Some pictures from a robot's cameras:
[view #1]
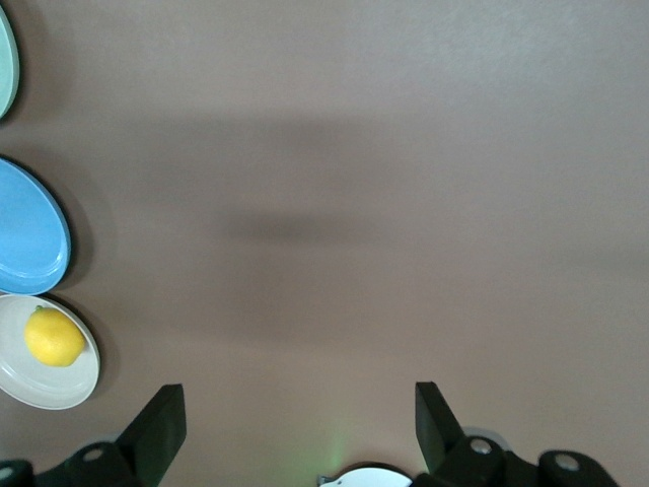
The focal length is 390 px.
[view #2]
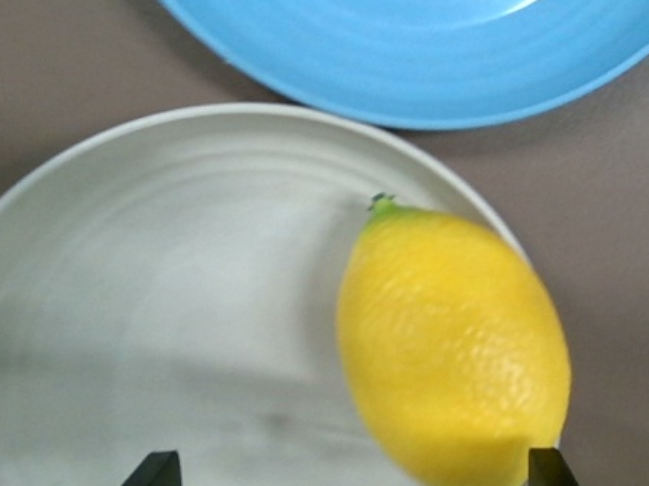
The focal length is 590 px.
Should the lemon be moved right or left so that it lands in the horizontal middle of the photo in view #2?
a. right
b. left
b
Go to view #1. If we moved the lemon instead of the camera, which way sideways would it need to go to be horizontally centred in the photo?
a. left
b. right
b
